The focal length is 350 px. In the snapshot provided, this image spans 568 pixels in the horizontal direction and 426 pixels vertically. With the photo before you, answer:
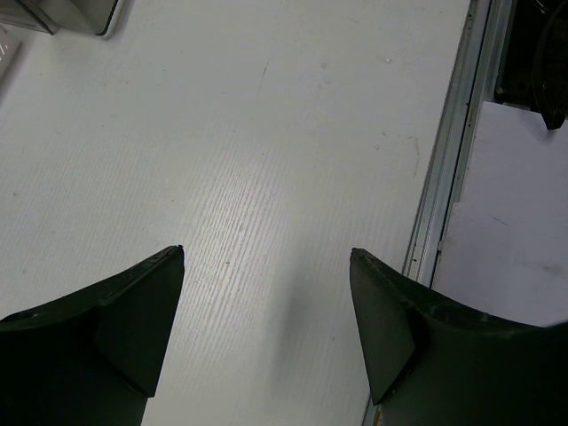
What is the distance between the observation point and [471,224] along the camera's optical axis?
26.9 centimetres

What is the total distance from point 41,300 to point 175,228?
0.131 meters

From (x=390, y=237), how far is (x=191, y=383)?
194 millimetres

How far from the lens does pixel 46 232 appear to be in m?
0.304

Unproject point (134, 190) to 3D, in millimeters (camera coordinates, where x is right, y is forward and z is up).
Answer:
(-124, 302, 23)

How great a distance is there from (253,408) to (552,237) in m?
0.263

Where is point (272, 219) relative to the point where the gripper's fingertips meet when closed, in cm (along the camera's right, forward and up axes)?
(0.1, 13.8, 1.4)

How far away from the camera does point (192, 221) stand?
11.54 inches

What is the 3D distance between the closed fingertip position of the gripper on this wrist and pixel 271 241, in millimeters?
135

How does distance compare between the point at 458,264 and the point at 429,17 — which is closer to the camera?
the point at 458,264

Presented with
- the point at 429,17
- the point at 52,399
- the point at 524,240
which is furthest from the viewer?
the point at 429,17

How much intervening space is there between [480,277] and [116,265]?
292mm

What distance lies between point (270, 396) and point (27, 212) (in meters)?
0.263

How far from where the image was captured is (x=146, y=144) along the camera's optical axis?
30.9 cm

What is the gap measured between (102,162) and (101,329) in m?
0.265

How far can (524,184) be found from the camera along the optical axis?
27.1 centimetres

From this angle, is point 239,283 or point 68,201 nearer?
point 239,283

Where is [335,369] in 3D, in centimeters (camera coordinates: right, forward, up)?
(4.4, 26.3, -11.6)

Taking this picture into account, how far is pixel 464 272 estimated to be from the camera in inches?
10.40

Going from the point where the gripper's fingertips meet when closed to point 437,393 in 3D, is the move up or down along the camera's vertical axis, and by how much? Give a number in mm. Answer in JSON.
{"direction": "down", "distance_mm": 18}

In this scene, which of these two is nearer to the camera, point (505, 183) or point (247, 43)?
point (505, 183)

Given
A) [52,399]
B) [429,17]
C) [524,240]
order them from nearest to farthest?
[52,399]
[524,240]
[429,17]

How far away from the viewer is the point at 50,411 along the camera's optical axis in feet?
0.225

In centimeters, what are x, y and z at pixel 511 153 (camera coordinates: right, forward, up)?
(18.7, 27.5, 5.0)

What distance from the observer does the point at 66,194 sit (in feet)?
1.010

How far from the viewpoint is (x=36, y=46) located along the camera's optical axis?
13.23 inches

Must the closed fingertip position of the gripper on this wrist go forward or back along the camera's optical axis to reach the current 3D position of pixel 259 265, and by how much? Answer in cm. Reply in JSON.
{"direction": "forward", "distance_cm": 13.2}
